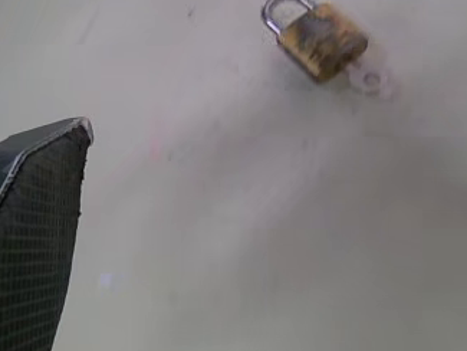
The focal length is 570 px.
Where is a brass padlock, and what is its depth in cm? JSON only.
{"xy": [319, 40], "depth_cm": 19.5}
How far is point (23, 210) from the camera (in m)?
0.071
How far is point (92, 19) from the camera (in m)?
0.234
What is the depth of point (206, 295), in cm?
16.0
